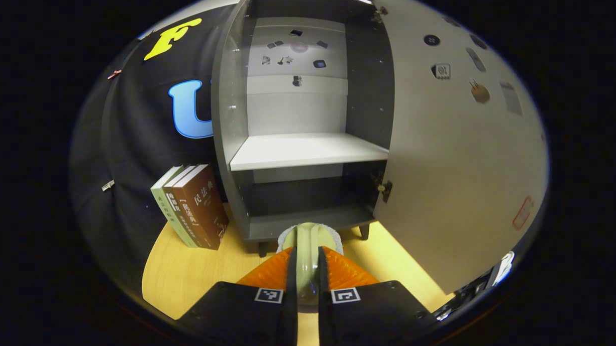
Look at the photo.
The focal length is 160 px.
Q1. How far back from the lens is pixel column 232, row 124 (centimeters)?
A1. From the look of it, pixel column 232, row 124 is 29.6 centimetres from the camera.

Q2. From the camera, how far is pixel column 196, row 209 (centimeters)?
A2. The camera is separated from pixel column 196, row 209 by 34.6 centimetres.

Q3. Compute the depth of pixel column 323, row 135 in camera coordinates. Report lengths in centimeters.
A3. In camera coordinates, pixel column 323, row 135 has a depth of 50.5 centimetres.

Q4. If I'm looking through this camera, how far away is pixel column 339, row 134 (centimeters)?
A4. The range from the camera to pixel column 339, row 134 is 52.7 centimetres.

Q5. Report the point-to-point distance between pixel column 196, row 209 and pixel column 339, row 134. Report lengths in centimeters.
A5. The actual distance between pixel column 196, row 209 and pixel column 339, row 134 is close to 51.6 centimetres.

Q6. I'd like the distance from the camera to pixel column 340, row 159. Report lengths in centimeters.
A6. From the lens, pixel column 340, row 159 is about 30.6 centimetres away.

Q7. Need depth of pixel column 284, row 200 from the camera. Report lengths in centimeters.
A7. From where the picture was taken, pixel column 284, row 200 is about 47.2 centimetres away.

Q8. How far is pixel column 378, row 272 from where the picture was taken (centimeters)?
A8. Looking through the camera, pixel column 378, row 272 is about 33.8 centimetres away.

